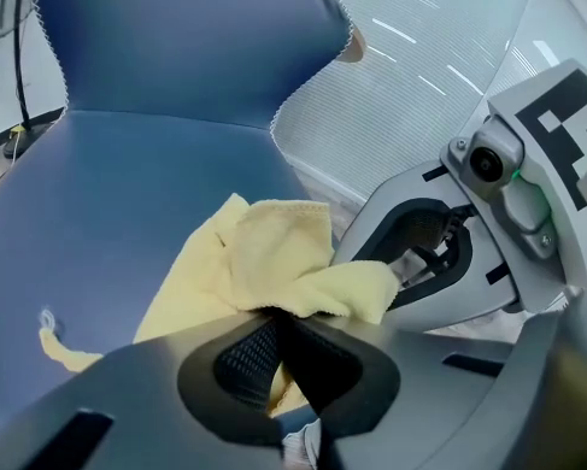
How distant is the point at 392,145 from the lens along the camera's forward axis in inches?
39.17

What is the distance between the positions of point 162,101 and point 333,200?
1.059 meters

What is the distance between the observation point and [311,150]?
3.804 feet

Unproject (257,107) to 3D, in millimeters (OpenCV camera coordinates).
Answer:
(-58, -216, 262)

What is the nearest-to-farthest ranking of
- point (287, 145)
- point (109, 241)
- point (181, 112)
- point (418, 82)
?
point (109, 241)
point (181, 112)
point (418, 82)
point (287, 145)

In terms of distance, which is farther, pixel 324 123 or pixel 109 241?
pixel 324 123

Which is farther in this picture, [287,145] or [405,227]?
[287,145]

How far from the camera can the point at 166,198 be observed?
0.444 ft

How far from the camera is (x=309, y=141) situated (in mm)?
1129

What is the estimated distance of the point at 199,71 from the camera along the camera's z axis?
179 millimetres

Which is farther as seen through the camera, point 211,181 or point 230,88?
point 230,88

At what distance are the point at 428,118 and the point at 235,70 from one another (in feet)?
3.842

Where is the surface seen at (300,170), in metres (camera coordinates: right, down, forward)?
(0.055, -0.451, 1.224)

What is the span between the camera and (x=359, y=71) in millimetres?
782

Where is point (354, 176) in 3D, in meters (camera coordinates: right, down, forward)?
(0.427, -0.395, 1.187)

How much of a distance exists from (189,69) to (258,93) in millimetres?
113

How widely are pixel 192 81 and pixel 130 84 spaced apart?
94 millimetres

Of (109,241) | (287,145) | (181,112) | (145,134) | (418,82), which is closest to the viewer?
(109,241)

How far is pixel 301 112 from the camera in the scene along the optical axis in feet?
3.360

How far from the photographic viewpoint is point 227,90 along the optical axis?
8.63 inches

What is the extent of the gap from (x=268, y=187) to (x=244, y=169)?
40 millimetres

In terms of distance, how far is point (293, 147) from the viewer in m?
1.181

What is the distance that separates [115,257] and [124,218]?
0.113 ft
